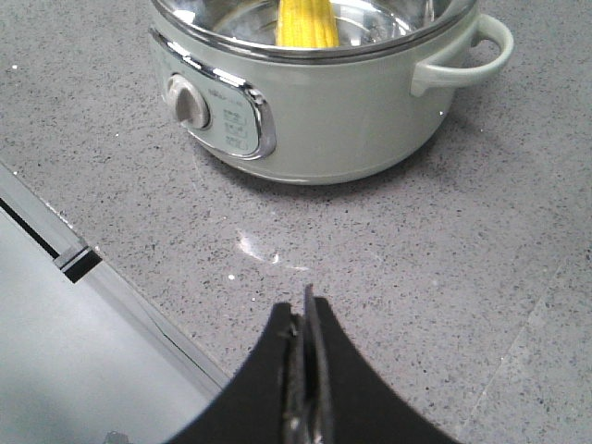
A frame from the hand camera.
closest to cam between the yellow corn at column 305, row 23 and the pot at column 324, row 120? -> The pot is in front.
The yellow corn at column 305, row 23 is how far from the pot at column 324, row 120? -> Looks like 0.104m.
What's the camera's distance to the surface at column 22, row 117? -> Somewhere near 0.433m.
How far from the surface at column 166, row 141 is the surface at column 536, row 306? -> It's about 0.325m.
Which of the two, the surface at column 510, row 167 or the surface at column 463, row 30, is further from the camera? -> Probably the surface at column 510, row 167.
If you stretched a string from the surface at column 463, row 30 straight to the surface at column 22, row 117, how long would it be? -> It comes to 0.390m.
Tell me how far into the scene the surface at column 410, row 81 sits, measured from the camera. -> Roughly 0.285m from the viewpoint.
